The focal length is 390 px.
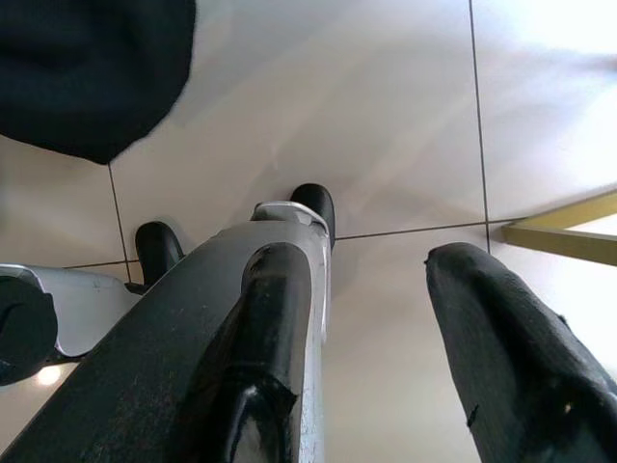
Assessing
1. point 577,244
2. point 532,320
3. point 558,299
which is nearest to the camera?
point 532,320

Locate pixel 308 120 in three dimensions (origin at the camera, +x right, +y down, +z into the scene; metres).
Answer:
(-0.001, -0.153, 0.554)

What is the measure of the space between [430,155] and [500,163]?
10.2 centimetres

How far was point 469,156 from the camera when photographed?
552 mm

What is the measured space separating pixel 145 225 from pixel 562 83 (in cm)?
63.8

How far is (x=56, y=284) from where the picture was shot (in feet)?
1.139

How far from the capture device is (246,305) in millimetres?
70

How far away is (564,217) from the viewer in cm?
54.5

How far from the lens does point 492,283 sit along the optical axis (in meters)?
0.075

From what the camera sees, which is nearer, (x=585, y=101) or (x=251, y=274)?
(x=251, y=274)

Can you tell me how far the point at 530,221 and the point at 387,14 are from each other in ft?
1.167

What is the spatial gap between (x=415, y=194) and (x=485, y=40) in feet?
0.747

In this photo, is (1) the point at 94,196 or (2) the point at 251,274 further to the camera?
(1) the point at 94,196

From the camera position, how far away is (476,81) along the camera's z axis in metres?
0.533

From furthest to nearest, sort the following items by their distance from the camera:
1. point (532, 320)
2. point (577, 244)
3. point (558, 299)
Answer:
1. point (558, 299)
2. point (577, 244)
3. point (532, 320)

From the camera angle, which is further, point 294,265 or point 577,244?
point 577,244

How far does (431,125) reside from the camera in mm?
546

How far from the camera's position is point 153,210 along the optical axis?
0.603 meters

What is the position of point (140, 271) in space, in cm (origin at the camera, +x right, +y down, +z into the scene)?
(-27.3, 7.3, 61.9)

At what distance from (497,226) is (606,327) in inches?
9.73

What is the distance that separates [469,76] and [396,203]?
20.1 centimetres

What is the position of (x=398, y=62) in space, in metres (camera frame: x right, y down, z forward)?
(0.126, -0.229, 0.532)

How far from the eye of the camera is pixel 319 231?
1.495 ft
